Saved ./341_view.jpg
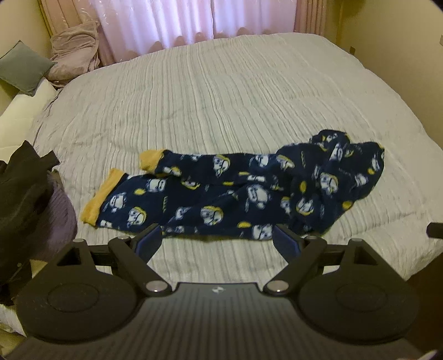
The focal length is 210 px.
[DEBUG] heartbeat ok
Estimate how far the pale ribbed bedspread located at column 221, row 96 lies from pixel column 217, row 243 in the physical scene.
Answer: They're about 518 mm apart.
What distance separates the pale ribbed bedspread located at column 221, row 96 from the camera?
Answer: Its depth is about 711 mm.
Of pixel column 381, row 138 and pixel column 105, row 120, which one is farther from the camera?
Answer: Pixel column 105, row 120, it's more distant.
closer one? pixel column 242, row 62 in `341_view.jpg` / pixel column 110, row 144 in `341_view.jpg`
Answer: Pixel column 110, row 144 in `341_view.jpg`, it seems.
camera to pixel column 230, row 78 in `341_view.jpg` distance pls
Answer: Maybe 774 mm.
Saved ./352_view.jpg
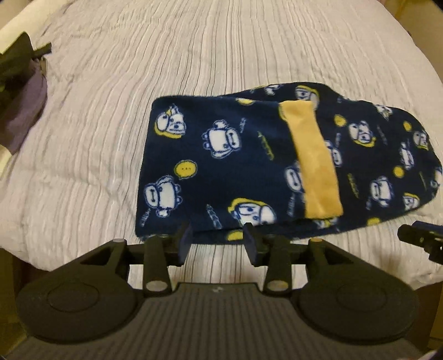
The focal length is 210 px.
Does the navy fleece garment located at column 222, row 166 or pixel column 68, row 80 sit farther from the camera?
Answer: Pixel column 68, row 80 sits farther back.
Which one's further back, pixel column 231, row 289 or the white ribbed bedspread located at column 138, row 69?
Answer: The white ribbed bedspread located at column 138, row 69, it's more distant.
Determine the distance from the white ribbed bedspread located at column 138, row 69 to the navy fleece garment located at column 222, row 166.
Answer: Just about 334 mm.
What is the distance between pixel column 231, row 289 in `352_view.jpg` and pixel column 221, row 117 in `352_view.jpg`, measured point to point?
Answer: Roughly 282 mm in a straight line.
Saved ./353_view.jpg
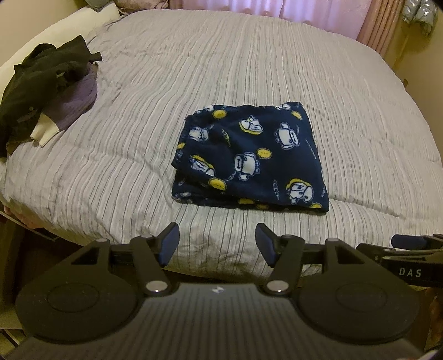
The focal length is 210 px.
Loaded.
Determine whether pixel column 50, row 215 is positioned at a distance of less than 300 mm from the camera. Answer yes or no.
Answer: No.
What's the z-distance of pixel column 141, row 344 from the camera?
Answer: Approximately 40 mm.
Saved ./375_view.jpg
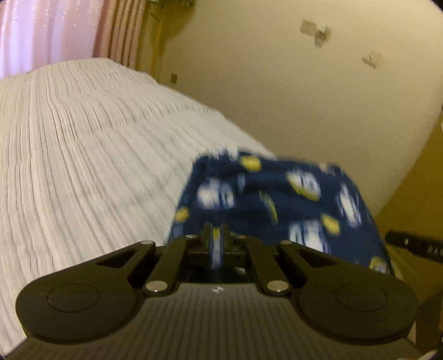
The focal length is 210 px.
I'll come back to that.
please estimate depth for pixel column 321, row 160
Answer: 1038 mm, roughly.
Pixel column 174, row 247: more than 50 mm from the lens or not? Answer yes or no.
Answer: Yes.
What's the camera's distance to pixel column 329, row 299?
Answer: It's roughly 53 mm from the lens.
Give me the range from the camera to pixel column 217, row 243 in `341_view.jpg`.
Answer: Depth: 440 mm.
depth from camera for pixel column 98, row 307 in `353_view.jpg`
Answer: About 50 mm.
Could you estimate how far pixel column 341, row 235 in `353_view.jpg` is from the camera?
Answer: Estimated at 371 mm.
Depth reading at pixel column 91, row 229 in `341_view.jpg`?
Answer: It's roughly 486 mm from the lens.
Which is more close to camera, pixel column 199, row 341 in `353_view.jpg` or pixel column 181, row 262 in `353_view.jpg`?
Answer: The nearer one is pixel column 199, row 341 in `353_view.jpg`.
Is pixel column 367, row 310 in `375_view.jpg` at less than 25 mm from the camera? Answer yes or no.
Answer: No.
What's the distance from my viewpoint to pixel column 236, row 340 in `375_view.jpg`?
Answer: Roughly 43 mm.
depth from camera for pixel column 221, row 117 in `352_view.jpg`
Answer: Around 309 mm.
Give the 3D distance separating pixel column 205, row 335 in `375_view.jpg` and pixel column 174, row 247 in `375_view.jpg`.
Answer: It comes to 56 mm.
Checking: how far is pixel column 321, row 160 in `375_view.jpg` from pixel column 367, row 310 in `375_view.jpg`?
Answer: It comes to 1132 mm.
